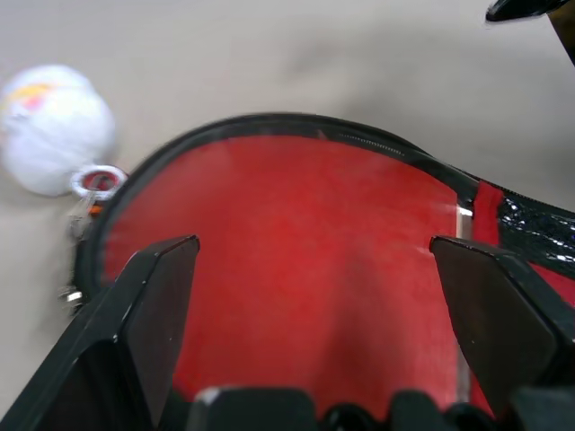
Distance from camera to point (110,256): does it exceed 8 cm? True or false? True.
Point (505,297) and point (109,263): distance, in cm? About 13.3 cm.
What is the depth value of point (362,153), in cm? About 17.9 cm.
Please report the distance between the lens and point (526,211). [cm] About 15.7 cm.
